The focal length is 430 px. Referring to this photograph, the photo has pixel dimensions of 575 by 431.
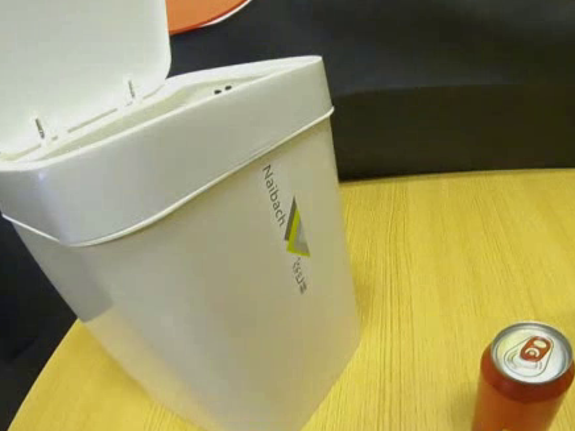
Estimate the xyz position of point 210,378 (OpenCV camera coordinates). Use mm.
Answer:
(-51, 107, 233)

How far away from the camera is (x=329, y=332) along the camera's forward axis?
12.36 inches

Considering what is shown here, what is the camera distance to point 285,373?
274 millimetres

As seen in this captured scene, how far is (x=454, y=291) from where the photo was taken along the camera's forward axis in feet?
1.324

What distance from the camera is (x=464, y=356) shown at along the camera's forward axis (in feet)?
1.063

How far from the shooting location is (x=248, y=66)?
31.6 cm

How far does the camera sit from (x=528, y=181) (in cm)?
56.3

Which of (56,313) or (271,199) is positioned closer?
(271,199)

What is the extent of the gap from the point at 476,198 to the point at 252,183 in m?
0.434

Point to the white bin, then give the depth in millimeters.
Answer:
(186, 251), 197 millimeters

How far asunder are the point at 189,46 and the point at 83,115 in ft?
0.941

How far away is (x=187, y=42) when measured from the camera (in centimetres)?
53.1

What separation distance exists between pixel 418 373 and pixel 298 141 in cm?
23.9

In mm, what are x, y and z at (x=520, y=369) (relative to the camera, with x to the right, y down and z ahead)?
(126, 96, 192)

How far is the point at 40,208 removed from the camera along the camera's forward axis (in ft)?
0.621

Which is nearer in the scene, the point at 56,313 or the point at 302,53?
the point at 302,53

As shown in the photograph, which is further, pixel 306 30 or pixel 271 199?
pixel 306 30

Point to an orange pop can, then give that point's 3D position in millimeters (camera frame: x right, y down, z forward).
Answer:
[524, 385], at (125, 104, 184)

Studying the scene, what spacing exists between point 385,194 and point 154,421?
18.27 inches
